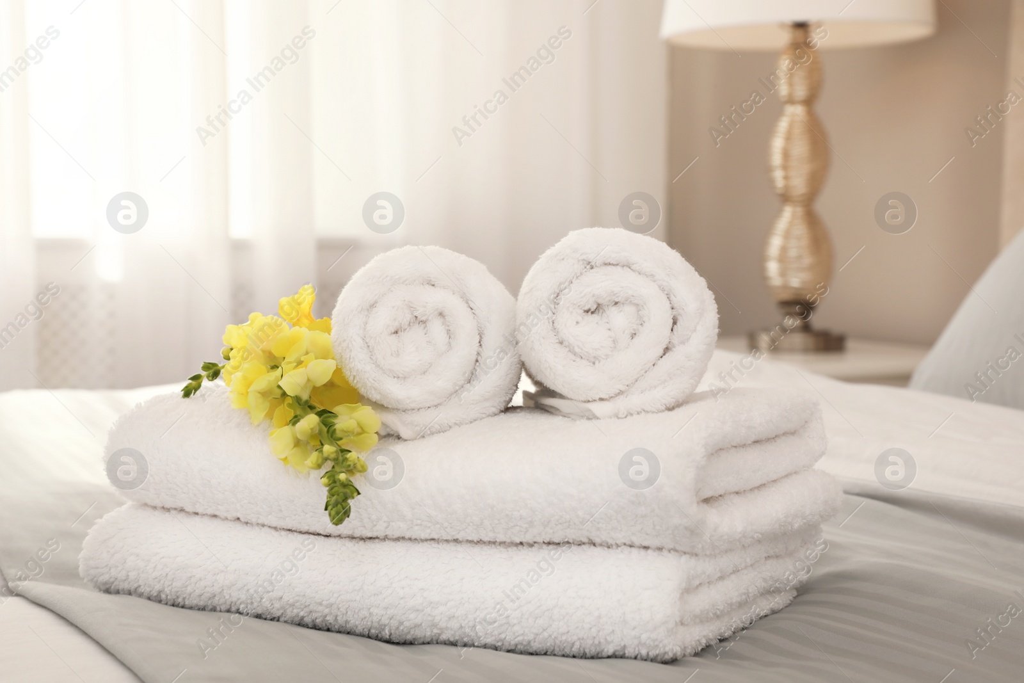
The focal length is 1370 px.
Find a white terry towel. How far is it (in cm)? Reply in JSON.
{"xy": [448, 586], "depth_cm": 72.0}
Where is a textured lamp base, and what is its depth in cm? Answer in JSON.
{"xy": [797, 340], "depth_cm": 195.3}
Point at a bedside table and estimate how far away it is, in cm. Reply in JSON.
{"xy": [849, 360], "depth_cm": 185.3}
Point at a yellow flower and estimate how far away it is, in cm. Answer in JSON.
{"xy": [293, 381], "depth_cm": 73.6}
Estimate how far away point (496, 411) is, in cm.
78.8
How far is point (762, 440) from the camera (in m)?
0.775
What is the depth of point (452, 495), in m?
0.718
